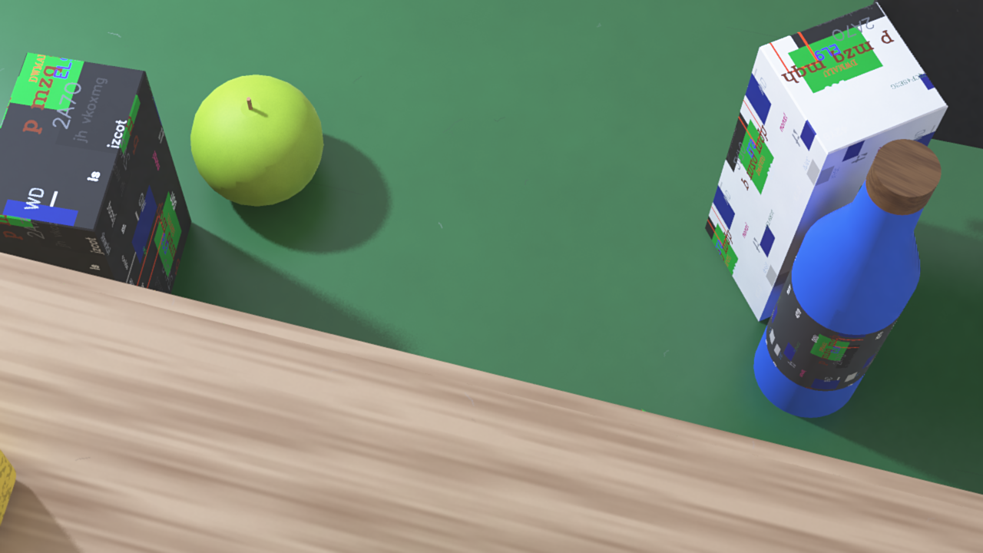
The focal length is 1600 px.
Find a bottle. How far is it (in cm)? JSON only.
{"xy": [848, 286], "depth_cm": 77.8}
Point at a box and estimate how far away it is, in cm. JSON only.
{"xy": [90, 174], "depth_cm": 78.5}
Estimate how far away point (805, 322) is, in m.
0.820
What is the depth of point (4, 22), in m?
1.019
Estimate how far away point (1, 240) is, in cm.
80.0
